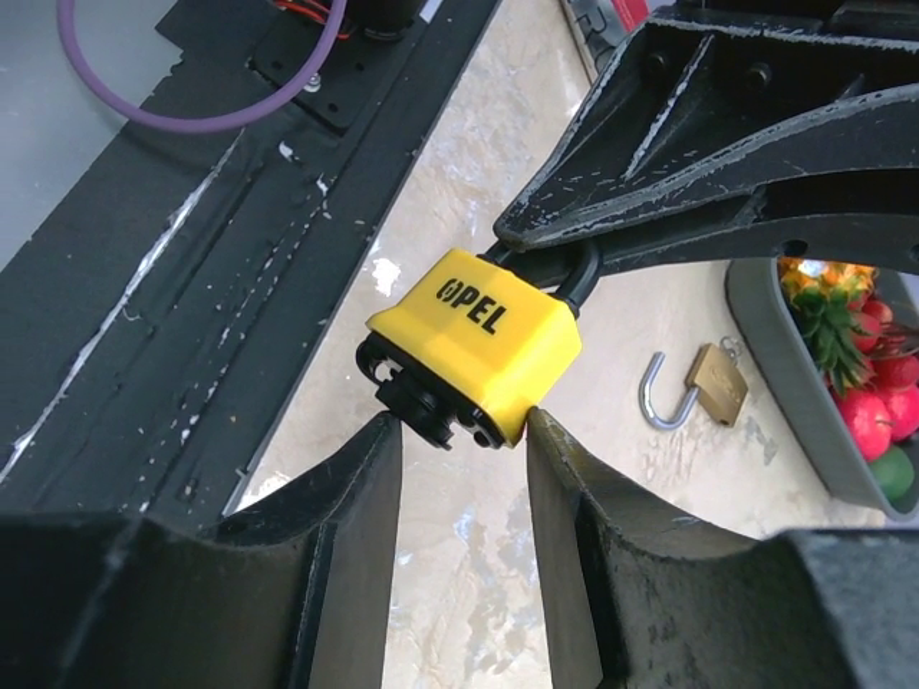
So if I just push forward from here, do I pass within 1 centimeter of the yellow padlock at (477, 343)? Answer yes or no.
No.
